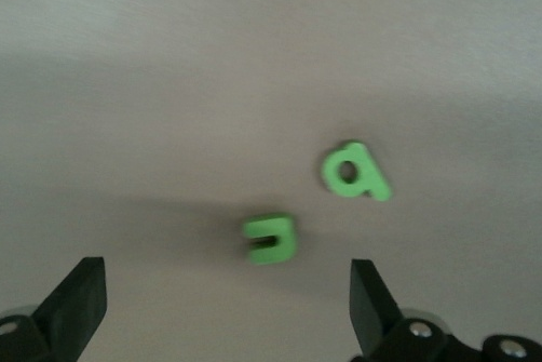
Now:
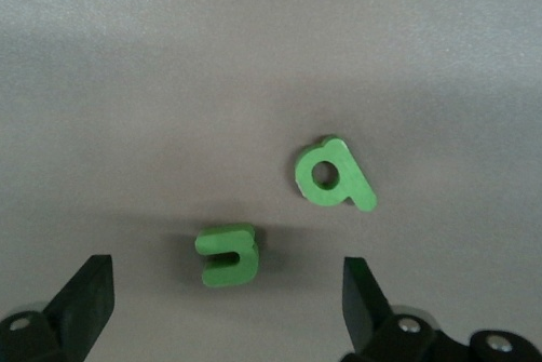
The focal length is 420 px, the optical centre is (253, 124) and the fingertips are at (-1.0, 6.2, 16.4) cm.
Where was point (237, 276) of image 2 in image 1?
[277, 255]
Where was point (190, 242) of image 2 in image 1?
[234, 226]
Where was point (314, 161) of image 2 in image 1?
[338, 161]
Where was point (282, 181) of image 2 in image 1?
[311, 177]
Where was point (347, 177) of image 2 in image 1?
[365, 174]
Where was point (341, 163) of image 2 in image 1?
[361, 162]
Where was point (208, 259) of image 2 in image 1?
[252, 242]
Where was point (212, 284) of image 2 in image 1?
[256, 263]
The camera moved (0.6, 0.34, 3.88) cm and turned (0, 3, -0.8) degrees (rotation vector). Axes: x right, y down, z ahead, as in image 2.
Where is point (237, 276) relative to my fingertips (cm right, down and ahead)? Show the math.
Match in image 1: (277, 255)
Lens distortion: small
Without the rotation = (277, 255) rotated by (0, -3, 0.8) degrees = (253, 255)
Shift in y = 255 - 276 = -21 px
Pixels from centre = 255 - 124 = 131 px
Depth = (focal length × move down - pixels from centre × move ahead) / shift = (420 × 0.34 - 131 × 3.88) / (-21) = (142.8 - 508.28) / (-21) = -365.48 / (-21) = 17.4 cm
Right of the camera = (x - centre x) × depth / focal length = (237 - 253) × 17.4 / 420 = -0.7 cm
Down from the camera = (y - centre y) × depth / focal length = (276 - 124) × 17.4 / 420 = 6.3 cm
Offset = (right, down, depth) - fingertips = (-0.7, 6.3, 17.4) - (-1.0, 6.2, 16.4) = (0.3, 0.1, 1.0) cm
Would the fingertips close on that exact spot? maybe
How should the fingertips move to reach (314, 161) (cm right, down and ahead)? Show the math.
Match in image 1: (338, 161)
Lens distortion: small
Without the rotation = (338, 161) rotated by (0, -3, 0.8) degrees = (315, 162)
Shift in x = 315 - 314 = 1 px, too small to triangulate
Depth by eye ≈ 16.1 cm
Right of the camera = (x - centre x) × depth / focal length = (314 - 253) × 16.1 / 420 = 2.3 cm
Down from the camera = (y - centre y) × depth / focal length = (161 - 124) × 16.1 / 420 = 1.4 cm
Offset = (right, down, depth) - fingertips = (2.3, 1.4, 16.1) - (-1.0, 6.2, 16.4) = (3.3, -4.8, -0.3) cm
Would the fingertips close on that exact spot? no
